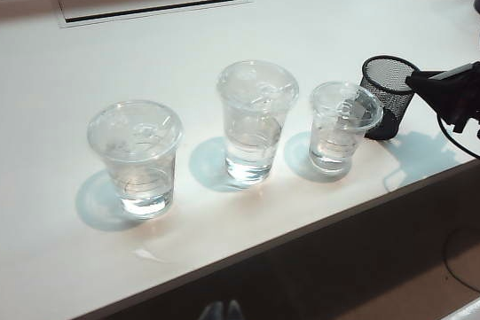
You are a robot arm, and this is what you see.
I'd like the real length of the cup at x=135, y=135, please. 13.8 centimetres.
How wide must the gripper open to fit around the cup at x=135, y=135? 8.6 centimetres.
How far away from the viewer does the cup at x=135, y=135 sit? 42.6 centimetres.
